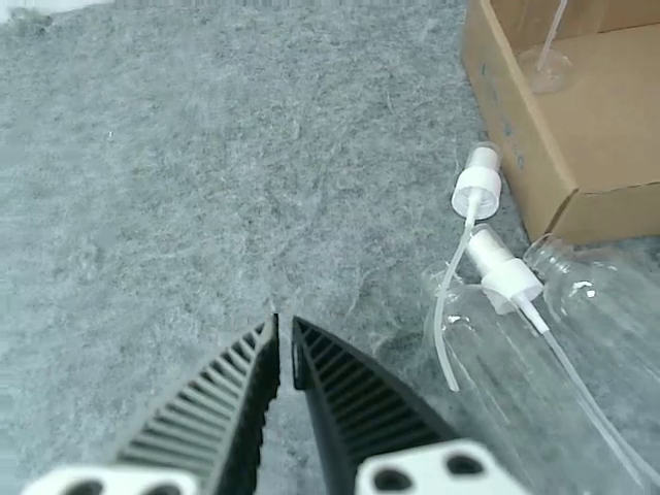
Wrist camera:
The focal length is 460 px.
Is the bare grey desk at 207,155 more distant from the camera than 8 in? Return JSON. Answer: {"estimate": true}
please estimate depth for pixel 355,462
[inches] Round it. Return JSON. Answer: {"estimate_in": 3}
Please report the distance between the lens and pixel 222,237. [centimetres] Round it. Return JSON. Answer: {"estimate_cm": 24}
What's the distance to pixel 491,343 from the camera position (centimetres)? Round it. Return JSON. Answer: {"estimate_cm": 20}
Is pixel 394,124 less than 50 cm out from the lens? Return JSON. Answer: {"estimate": true}
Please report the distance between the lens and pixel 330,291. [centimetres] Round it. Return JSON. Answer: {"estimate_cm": 22}
